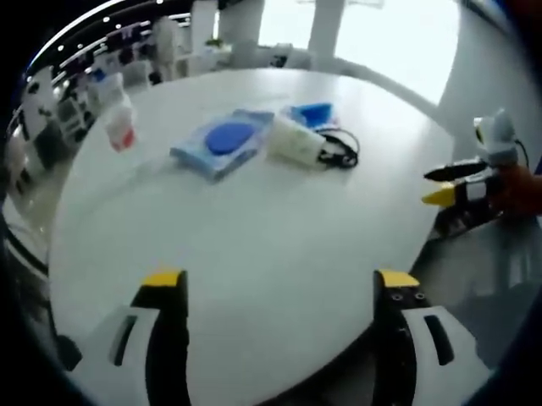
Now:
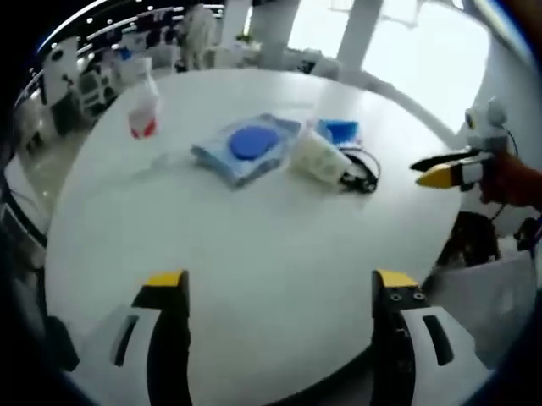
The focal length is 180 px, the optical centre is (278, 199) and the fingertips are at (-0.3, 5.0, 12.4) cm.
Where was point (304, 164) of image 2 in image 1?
[280, 149]
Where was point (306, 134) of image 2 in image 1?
[280, 122]
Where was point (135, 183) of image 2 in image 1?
[123, 194]
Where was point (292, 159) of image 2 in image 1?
[268, 146]
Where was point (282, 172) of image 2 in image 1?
[260, 159]
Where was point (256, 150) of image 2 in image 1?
[232, 143]
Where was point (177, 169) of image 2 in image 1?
[160, 174]
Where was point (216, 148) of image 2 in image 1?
[193, 147]
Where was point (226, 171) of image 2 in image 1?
[205, 167]
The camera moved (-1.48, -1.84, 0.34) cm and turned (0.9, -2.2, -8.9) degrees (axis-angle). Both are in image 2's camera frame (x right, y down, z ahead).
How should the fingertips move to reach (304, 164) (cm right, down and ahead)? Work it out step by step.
In image 1: (280, 149)
Lens distortion: small
Corrected for the turn = (280, 149) rotated by (-0.9, 2.2, 8.9) degrees = (294, 153)
Parallax in y = 153 - 164 = -11 px
Pixels from centre = 153 - 199 = -46 px
Depth = (focal length * move down - pixels from centre * move ahead) / parallax = (180 * (-1.84) - (-46) * 0.34) / (-11) = (-331.2 - (-15.64)) / (-11) = -315.56 / (-11) = 28.7 cm
Right of the camera = (x - centre x) * depth / focal length = (304 - 278) * 28.7 / 180 = 4.1 cm
Down from the camera = (y - centre y) * depth / focal length = (164 - 199) * 28.7 / 180 = -5.6 cm
Offset = (right, down, depth) - fingertips = (4.1, -5.6, 28.7) - (-0.3, 5.0, 12.4) = (4.4, -10.6, 16.3) cm
If I closed now, would that point be between the fingertips? no
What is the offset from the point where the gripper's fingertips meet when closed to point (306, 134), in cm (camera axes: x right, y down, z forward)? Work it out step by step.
In image 1: (280, 122)
Lens distortion: small
Corrected for the turn = (280, 122) rotated by (-0.9, 2.2, 8.9) degrees = (298, 127)
Parallax in x = 298 - 306 = -8 px, too small to triangulate
Depth by eye ≈ 26.3 cm
Right of the camera ≈ 4.4 cm
Down from the camera ≈ -9.9 cm
Offset = (right, down, depth) - fingertips = (4.4, -9.9, 26.3) - (-0.3, 5.0, 12.4) = (4.7, -14.9, 13.9) cm
If I closed now, would that point be between the fingertips? no
